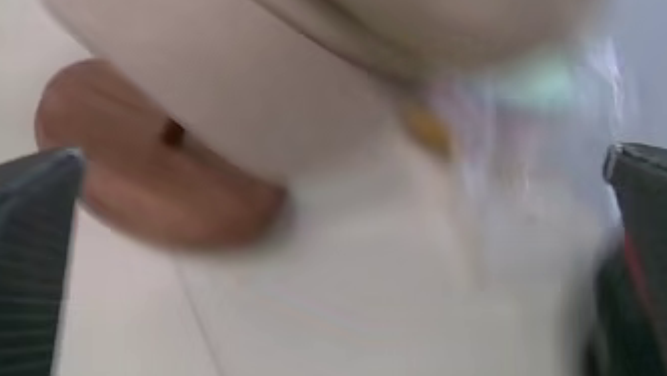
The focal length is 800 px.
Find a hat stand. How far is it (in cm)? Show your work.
Position in the image: (155, 185)
Endpoints: (43, 97), (249, 244)
Size in the image = √((249 − 43)² + (244 − 97)²) = 253 px
Real size ≈ 13.2 cm
Depth = focal length × real size / size in the image = 800 × 13.2 / 253 = 41.7 cm
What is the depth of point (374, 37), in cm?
29.5
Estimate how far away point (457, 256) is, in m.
0.493
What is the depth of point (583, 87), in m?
0.618
